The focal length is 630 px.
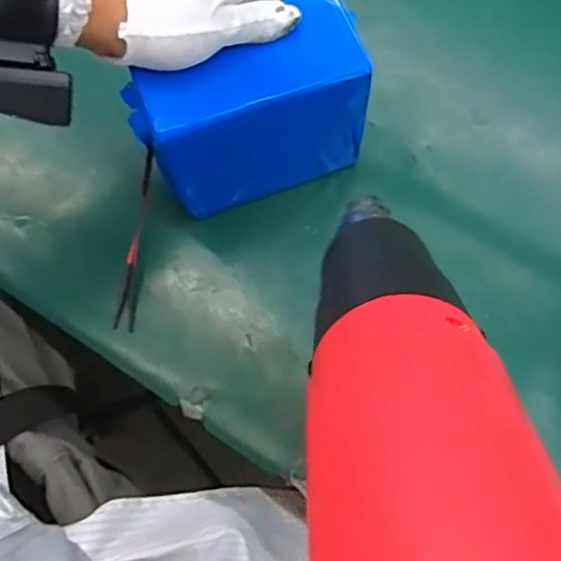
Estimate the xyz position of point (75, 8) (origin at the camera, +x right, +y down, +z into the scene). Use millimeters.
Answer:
(-110, -148, 339)

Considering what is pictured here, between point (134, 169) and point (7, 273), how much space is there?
12.4 centimetres

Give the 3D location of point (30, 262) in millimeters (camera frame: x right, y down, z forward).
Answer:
(-191, -17, 511)

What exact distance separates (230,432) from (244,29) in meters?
0.272

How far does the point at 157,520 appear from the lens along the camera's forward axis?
46.4cm

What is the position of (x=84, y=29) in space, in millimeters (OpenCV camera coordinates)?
(-109, -143, 355)

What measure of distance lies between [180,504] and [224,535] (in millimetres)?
45

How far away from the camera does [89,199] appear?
1.717 ft

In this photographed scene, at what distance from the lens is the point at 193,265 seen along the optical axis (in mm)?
503

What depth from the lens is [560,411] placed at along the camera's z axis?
461 mm

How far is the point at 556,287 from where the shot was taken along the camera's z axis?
1.603 ft

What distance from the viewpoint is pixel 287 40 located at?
0.394 meters

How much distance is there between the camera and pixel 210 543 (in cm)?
45.5

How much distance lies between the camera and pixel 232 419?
461 millimetres

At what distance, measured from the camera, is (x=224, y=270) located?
500 millimetres
